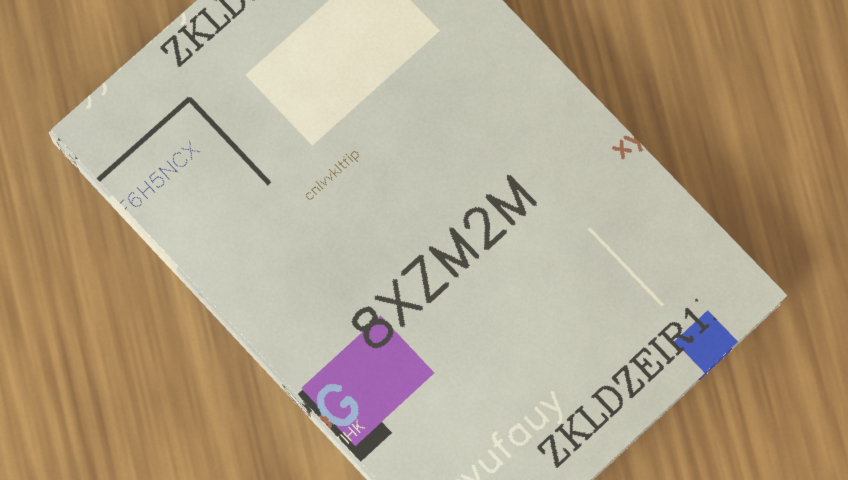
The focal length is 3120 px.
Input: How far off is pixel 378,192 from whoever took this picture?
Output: 89.4 cm
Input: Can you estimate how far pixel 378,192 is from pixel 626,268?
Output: 7.4 cm
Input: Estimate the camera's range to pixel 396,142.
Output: 89.7 cm
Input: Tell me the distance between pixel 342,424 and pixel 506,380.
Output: 4.8 cm
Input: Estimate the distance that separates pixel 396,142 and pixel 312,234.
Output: 3.6 cm
